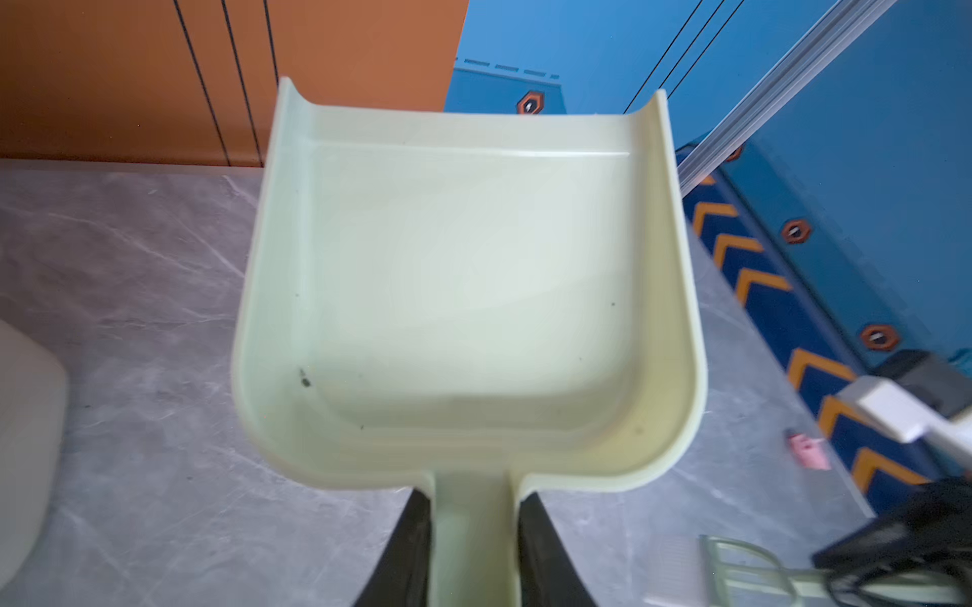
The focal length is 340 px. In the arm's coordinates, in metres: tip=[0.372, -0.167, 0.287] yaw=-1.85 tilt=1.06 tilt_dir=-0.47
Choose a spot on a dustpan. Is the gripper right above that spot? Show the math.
Dustpan: pixel (467, 348)
Spot straight below the gripper: (471, 493)
Gap right in the picture ≈ -0.001 m
Gap up in the picture ≈ 0.041 m
Picture right, in the arm's axes = (cos(yaw), sin(yaw)) = (cos(-1.85), sin(-1.85)) = (-0.276, -0.961)
Picture up, in the arm's axes = (-sin(yaw), cos(yaw)) = (0.961, -0.276)
Move = gap right × picture right + gap up × picture up = -0.001 × (-0.276, -0.961) + 0.041 × (0.961, -0.276) = (0.040, -0.010) m
Target = tip + move = (0.372, -0.167) + (0.040, -0.010) = (0.412, -0.177) m
Distance to move = √(0.040² + (-0.010)²) = 0.041 m
Lined up (within 0.02 m)? 0.041 ≥ 0.02, so no
